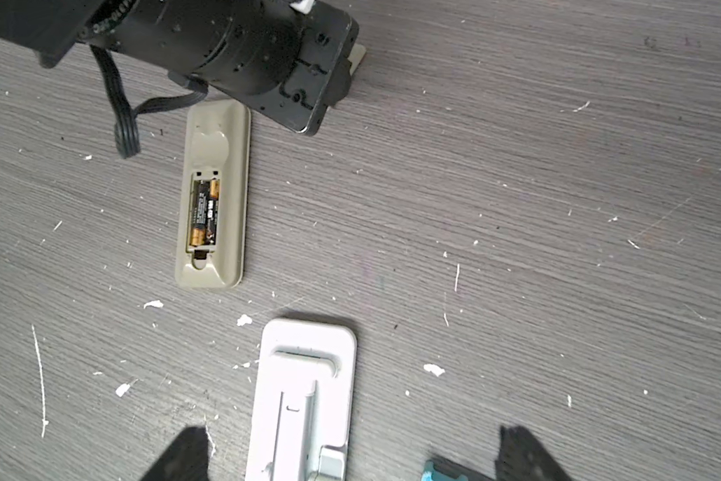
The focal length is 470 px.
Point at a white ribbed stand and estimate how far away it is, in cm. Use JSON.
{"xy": [302, 417], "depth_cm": 29.3}
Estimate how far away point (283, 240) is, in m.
0.346
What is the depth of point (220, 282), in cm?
33.1
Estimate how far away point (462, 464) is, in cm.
29.0
